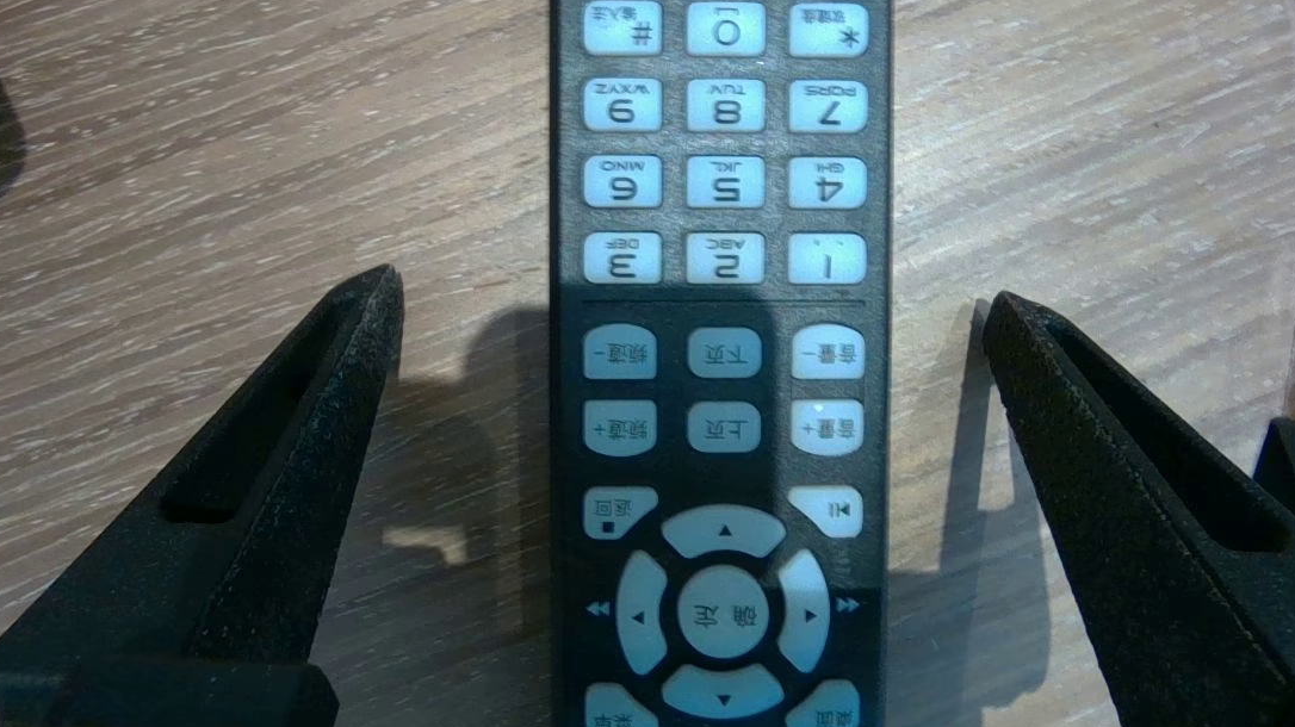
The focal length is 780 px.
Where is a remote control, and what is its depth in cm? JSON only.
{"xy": [722, 191], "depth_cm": 11.4}
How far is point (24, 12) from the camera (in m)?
0.13
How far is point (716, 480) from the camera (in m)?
0.11
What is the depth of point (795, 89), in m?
0.11
